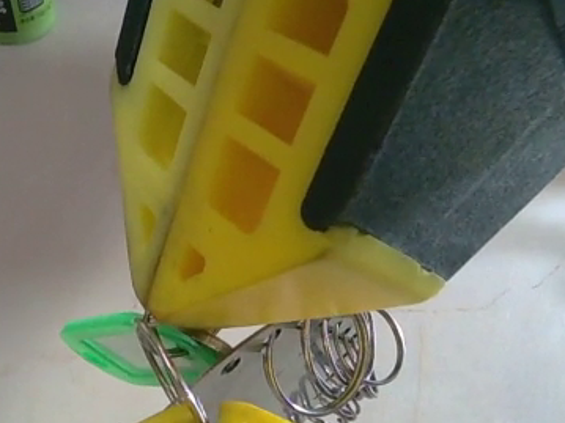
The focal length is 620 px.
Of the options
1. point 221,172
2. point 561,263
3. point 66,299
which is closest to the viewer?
point 221,172

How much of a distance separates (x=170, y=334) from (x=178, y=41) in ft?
0.158

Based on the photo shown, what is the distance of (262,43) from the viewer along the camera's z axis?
0.073 m

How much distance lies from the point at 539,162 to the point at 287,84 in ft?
0.125

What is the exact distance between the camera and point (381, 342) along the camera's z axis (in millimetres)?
287

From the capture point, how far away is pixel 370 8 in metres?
0.063

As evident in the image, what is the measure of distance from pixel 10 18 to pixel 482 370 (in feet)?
1.030

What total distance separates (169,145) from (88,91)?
27.9cm

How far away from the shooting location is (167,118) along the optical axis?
9.1cm

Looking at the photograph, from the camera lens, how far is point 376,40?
6.2 centimetres

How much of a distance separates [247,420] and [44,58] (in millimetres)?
330

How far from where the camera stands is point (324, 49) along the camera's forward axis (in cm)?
7.5

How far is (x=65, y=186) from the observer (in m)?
0.308

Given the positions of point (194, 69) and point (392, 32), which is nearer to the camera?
point (392, 32)

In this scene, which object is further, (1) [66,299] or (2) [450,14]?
(1) [66,299]

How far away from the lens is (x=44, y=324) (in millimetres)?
263

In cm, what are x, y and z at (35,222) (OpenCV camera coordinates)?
(-12.2, 0.5, 29.3)

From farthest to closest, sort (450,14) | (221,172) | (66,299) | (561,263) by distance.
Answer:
(561,263)
(66,299)
(221,172)
(450,14)

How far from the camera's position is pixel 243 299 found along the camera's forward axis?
0.269 ft

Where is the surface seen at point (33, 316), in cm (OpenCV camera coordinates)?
(-11.1, 4.7, 26.5)

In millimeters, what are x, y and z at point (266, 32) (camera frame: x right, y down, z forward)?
(-2, -21, 72)

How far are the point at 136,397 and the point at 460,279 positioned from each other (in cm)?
16.5
